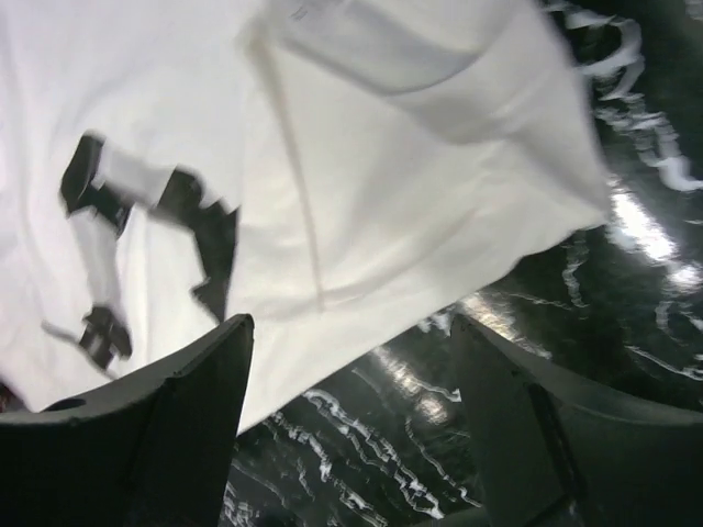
Of the pair the spot at x=141, y=380 and the spot at x=378, y=394, the one farther out is the spot at x=378, y=394.
Of the pair the spot at x=597, y=51 and the spot at x=25, y=183, the one farther out is the spot at x=25, y=183.
Of the pair the spot at x=662, y=36 and the spot at x=523, y=461, the one farther out is the spot at x=662, y=36.
The distance between the lens and the spot at x=145, y=228 is 320 millimetres.
